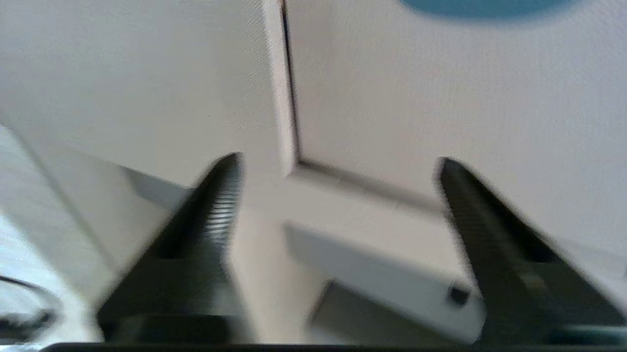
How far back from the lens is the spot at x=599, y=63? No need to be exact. That's 120 mm.
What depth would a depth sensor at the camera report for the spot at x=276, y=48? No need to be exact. About 182 mm.
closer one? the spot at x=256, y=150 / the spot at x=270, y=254 I'd say the spot at x=256, y=150.
